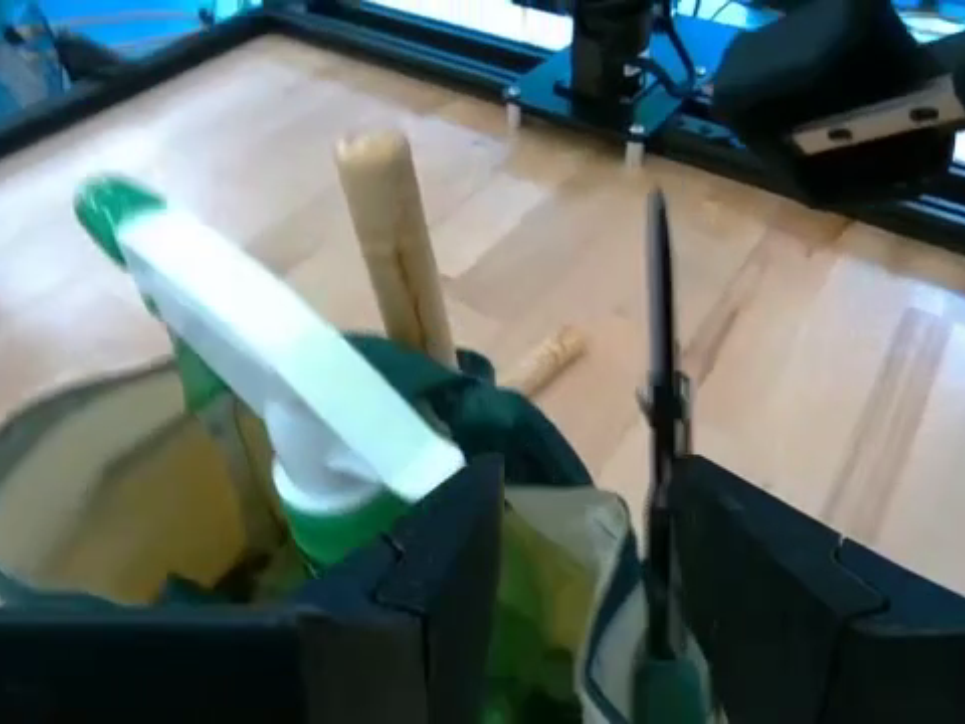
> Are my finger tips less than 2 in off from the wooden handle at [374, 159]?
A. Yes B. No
B
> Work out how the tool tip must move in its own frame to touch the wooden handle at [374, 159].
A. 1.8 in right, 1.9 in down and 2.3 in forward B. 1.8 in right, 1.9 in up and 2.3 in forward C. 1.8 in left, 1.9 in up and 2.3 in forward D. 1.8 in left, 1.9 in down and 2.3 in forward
C
